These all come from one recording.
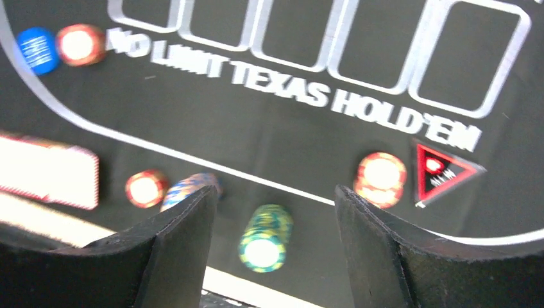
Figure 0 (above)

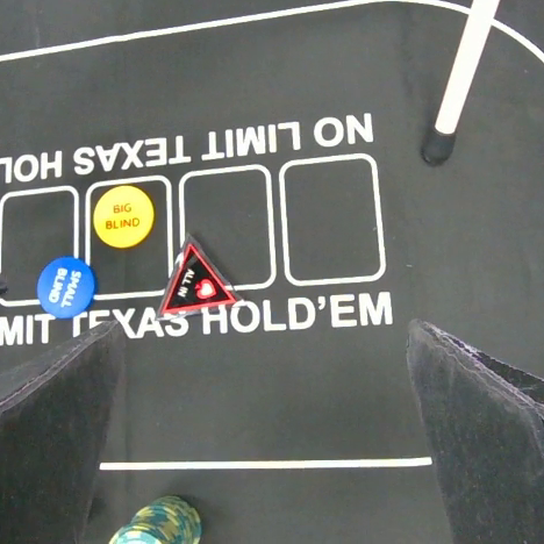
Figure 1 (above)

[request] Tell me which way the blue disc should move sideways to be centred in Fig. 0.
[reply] right
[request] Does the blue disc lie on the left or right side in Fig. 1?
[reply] left
